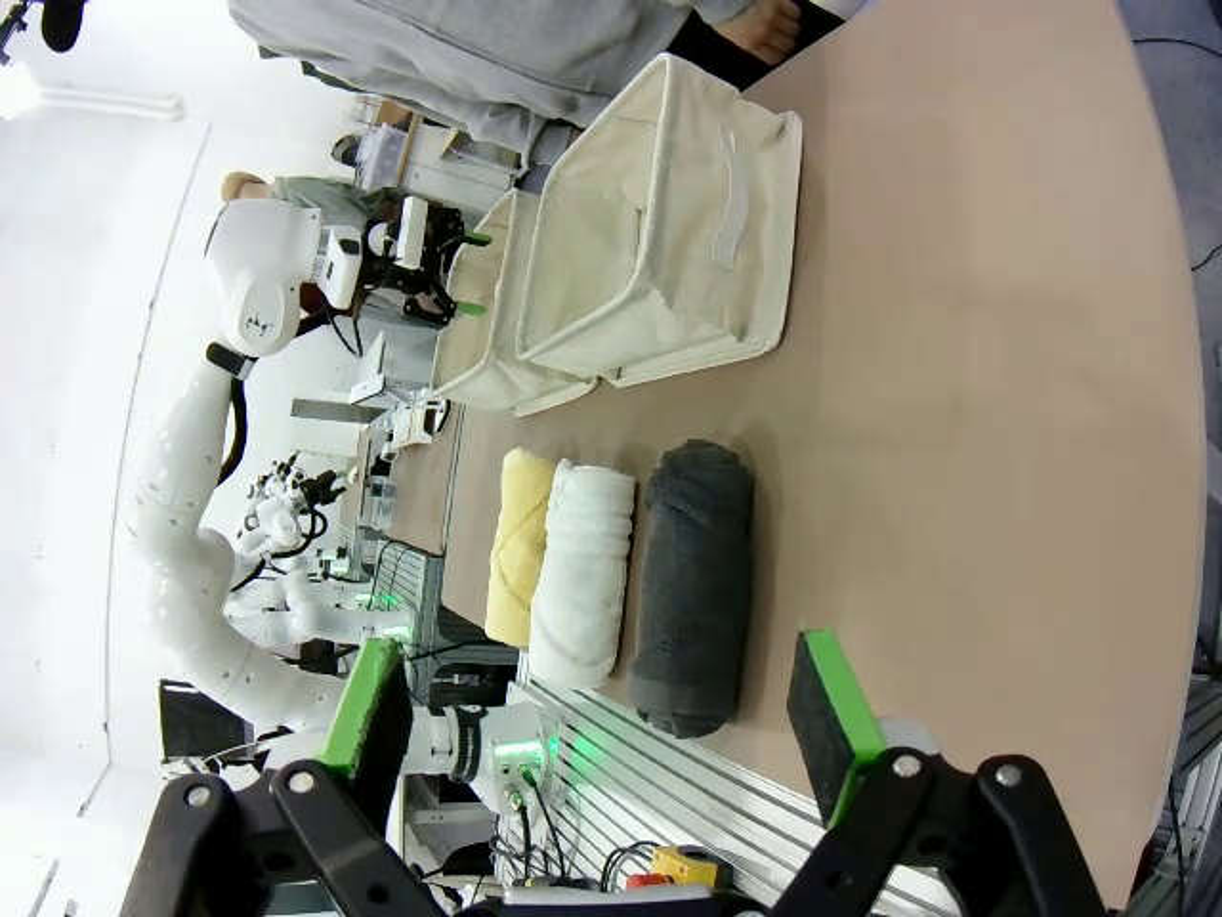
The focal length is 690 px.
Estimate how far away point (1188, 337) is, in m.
0.238
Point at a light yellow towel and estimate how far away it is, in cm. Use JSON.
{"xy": [516, 545], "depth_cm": 77.4}
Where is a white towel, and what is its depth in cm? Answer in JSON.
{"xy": [583, 574], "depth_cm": 62.6}
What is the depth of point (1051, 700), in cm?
27.9
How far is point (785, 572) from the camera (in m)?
0.471
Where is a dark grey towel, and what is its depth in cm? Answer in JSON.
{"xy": [694, 583], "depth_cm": 46.7}
